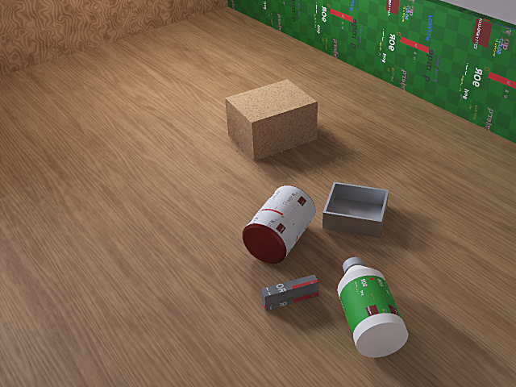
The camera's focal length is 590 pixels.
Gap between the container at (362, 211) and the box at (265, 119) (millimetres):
167
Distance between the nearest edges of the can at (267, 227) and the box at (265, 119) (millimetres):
165
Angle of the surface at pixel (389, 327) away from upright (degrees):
0
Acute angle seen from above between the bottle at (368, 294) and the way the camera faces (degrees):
6
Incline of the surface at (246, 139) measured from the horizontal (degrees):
90
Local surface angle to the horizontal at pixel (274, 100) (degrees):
0
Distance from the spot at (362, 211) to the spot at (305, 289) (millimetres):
214
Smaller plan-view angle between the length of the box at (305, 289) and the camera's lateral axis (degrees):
18
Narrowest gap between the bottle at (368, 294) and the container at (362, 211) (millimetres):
96
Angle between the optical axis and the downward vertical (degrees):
52
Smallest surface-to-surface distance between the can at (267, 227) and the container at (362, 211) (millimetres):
12
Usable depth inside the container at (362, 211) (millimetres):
30
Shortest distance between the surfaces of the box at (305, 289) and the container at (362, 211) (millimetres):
130
